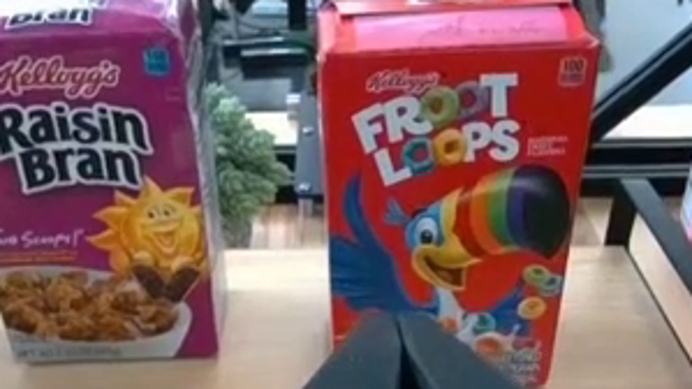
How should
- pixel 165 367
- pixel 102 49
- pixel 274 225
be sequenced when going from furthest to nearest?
pixel 274 225, pixel 165 367, pixel 102 49

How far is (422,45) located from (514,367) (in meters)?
0.115

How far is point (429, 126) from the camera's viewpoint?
204 millimetres

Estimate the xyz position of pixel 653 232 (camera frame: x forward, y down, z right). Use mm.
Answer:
(279, 14, 114)

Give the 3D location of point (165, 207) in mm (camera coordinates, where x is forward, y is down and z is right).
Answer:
(236, 4, -57)

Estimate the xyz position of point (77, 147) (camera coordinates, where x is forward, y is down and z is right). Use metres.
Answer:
(0.223, -0.014, -0.080)

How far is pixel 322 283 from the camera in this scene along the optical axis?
312mm

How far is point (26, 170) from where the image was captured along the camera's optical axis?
0.225m

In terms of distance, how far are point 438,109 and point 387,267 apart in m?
0.052

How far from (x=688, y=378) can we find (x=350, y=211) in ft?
0.455

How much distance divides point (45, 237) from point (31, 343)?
48 millimetres

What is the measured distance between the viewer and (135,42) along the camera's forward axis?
209mm

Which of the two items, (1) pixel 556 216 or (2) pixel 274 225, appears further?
(2) pixel 274 225

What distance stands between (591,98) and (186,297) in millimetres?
144

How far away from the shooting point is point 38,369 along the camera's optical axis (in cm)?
26.6

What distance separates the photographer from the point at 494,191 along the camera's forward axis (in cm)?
21.5

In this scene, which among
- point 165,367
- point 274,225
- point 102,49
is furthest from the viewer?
point 274,225

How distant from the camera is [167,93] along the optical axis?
21.7 centimetres

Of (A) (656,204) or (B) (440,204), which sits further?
(A) (656,204)

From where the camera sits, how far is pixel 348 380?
3.16 inches

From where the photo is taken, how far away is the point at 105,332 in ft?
0.849

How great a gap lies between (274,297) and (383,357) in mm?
221

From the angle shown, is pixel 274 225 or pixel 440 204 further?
pixel 274 225
